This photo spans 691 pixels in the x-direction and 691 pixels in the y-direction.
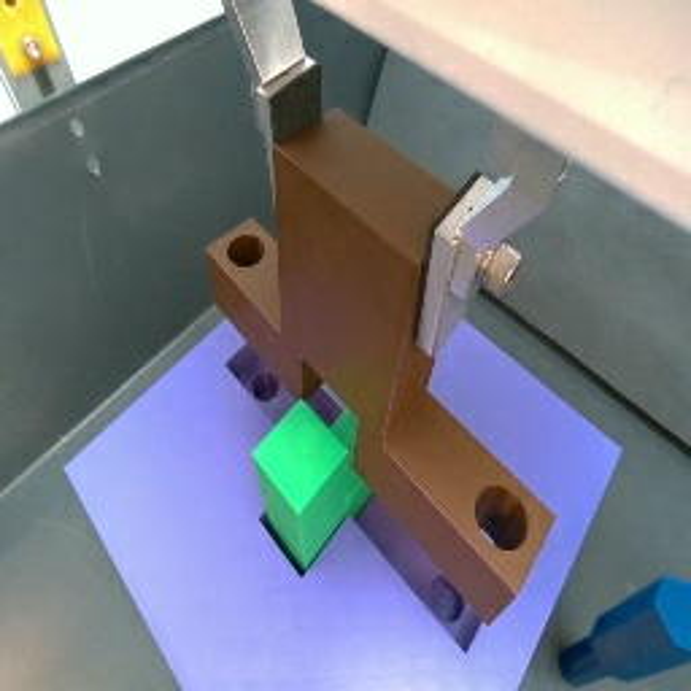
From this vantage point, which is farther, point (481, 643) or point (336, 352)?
point (481, 643)

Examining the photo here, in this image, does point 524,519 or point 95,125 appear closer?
point 524,519

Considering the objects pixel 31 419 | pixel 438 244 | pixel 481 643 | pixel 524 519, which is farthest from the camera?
pixel 31 419

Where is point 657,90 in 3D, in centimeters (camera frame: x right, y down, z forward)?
(4.4, -2.6, 5.7)

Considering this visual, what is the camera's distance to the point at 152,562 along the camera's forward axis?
212 millimetres

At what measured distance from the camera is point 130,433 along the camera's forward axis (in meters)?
0.246

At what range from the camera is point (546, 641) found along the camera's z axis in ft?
0.810

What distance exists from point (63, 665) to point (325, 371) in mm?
208

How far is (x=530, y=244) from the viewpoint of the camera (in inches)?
13.71

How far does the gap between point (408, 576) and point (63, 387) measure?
0.252 meters

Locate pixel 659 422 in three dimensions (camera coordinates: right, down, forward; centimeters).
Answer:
(23.8, 4.3, 30.8)

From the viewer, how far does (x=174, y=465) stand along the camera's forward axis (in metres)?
0.237

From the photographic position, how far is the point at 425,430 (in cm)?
16.9

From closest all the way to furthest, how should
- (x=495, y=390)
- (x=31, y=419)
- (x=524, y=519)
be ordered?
(x=524, y=519), (x=495, y=390), (x=31, y=419)

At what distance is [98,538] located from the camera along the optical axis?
0.887ft

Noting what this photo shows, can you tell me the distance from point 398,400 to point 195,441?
0.142 meters

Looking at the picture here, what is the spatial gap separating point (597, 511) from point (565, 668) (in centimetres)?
8.7

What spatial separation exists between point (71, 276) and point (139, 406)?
8.8 centimetres

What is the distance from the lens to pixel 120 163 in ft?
0.929

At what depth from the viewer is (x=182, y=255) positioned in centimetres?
33.4

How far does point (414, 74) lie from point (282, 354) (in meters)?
0.295

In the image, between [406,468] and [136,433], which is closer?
[406,468]

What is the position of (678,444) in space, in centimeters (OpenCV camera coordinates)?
(25.6, 5.6, 31.3)
